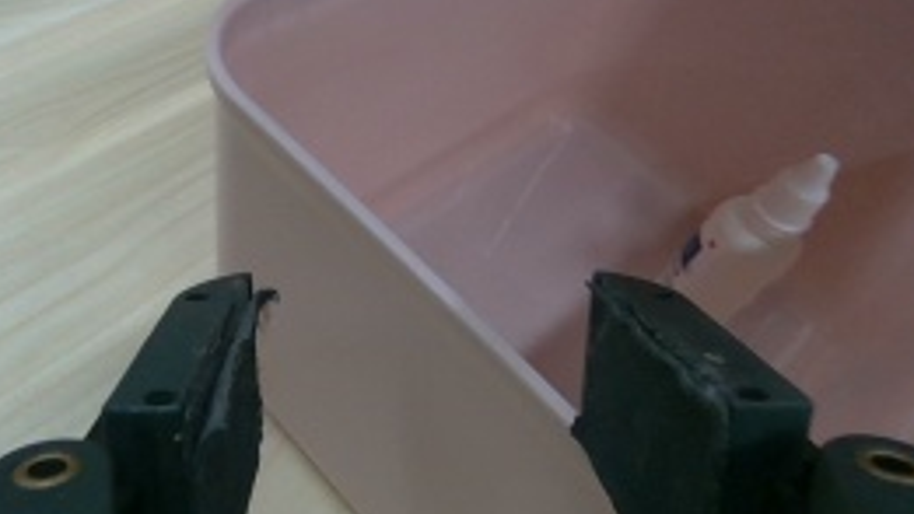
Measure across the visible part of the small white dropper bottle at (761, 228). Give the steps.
True span ≈ 2.9 cm
Edge pixels: (727, 202), (796, 255)
Span in the image = √((796 - 727)² + (255 - 202)²) = 87 px
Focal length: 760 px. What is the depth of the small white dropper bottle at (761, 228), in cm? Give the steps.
Distance = focal length × true span / span in the image = 760 × 2.9 / 87 = 25.3 cm
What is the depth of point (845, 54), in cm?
25.8
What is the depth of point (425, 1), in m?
0.219
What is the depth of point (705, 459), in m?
0.074
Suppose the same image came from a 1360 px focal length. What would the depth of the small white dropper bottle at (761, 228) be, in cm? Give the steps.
Distance = focal length × true span / span in the image = 1360 × 2.9 / 87 = 45.3 cm
